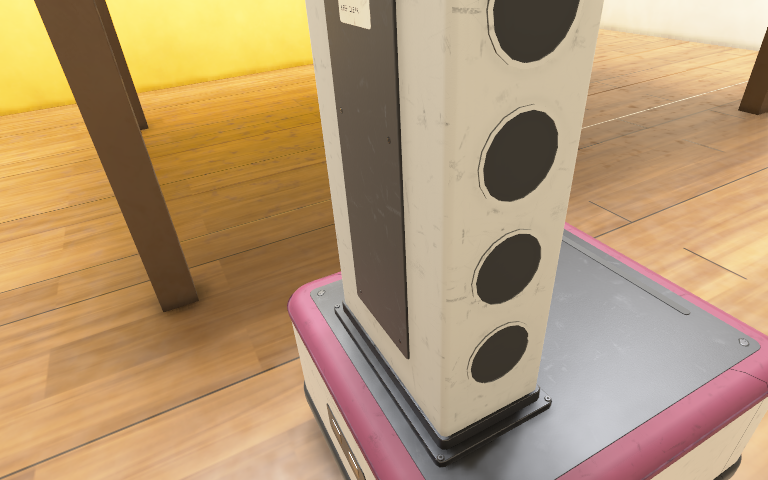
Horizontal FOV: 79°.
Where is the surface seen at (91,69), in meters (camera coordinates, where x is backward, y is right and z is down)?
(-0.697, -0.436, -0.254)

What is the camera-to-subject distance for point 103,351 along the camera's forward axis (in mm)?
853

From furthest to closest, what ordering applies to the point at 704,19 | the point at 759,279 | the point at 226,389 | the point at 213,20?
the point at 704,19 > the point at 213,20 > the point at 759,279 > the point at 226,389

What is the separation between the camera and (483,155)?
0.837 ft

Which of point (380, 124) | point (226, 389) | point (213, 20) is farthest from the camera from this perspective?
point (213, 20)

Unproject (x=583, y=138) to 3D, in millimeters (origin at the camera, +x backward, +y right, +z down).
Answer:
(-1573, 671, -342)

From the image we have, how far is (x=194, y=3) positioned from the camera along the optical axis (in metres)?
2.369

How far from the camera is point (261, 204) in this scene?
1305 mm

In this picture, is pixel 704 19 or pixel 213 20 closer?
pixel 213 20

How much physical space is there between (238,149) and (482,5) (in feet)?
5.181

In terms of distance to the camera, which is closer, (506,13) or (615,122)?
(506,13)

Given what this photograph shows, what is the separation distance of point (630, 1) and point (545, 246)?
3.361 meters

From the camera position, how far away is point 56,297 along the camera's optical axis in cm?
99.9

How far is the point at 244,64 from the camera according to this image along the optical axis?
2.612m

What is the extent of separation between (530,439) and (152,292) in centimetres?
86.2

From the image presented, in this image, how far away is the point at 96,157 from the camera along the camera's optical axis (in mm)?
1687

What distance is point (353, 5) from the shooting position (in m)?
0.286

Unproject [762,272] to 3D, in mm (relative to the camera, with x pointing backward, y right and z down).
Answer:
(-933, 756, 65)

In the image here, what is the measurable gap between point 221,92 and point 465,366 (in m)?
2.348

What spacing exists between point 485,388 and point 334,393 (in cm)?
16.3

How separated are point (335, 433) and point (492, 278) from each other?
314mm

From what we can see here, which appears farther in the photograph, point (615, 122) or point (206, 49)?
point (206, 49)

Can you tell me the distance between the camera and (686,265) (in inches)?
38.04
